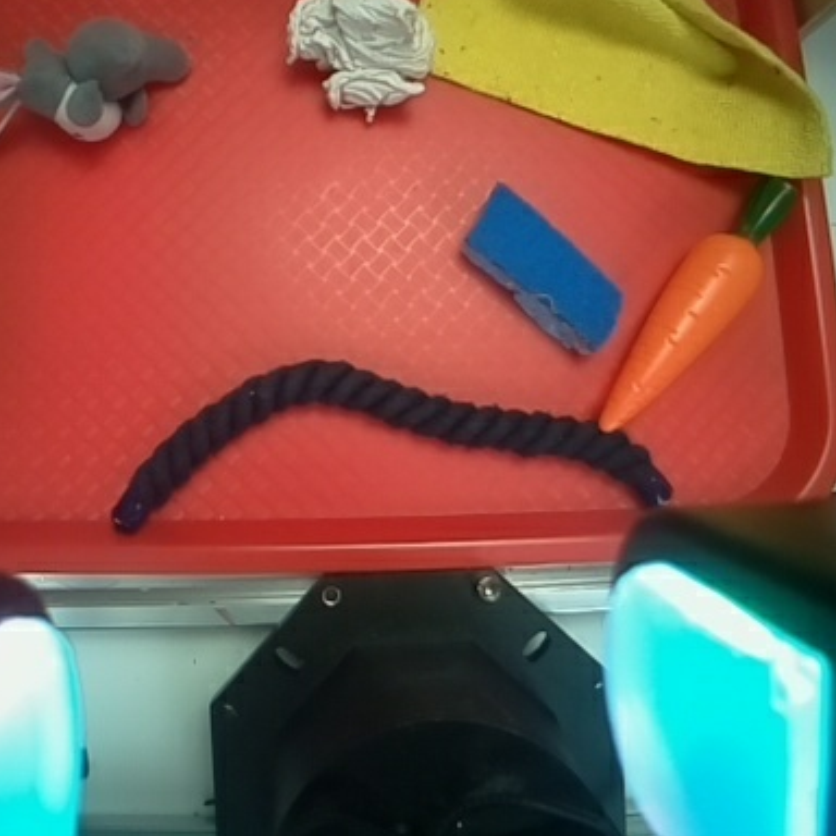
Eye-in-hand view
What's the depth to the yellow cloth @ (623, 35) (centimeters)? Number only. 30.5
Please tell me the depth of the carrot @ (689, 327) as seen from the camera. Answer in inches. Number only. 11.1
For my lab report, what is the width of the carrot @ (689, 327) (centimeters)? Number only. 3.0
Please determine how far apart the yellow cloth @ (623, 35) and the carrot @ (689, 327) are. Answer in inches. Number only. 5.1
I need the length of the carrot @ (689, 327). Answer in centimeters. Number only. 12.2
